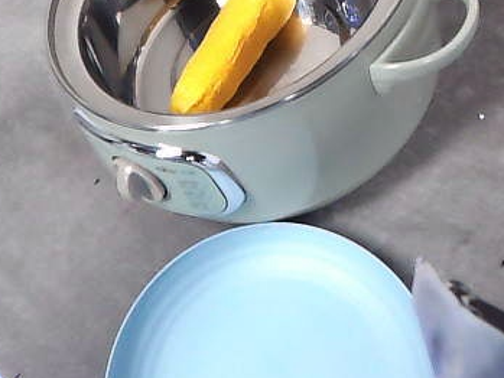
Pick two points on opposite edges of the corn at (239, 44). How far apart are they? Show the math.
Physical size ≈ 4.2 cm
Opposite edges: (211, 23), (259, 60)
Apparent size = √((259 − 211)² + (60 − 23)²) = 61 px
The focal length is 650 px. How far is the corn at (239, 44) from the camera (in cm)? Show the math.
Depth = focal length × physical size ÷ apparent size = 650 × 4.2 ÷ 61 = 44.8 cm
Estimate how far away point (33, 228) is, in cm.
52.4
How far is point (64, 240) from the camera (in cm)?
50.8
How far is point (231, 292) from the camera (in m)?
0.43
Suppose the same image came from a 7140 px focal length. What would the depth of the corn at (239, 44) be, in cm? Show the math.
Depth = focal length × physical size ÷ apparent size = 7140 × 4.2 ÷ 61 = 491.6 cm
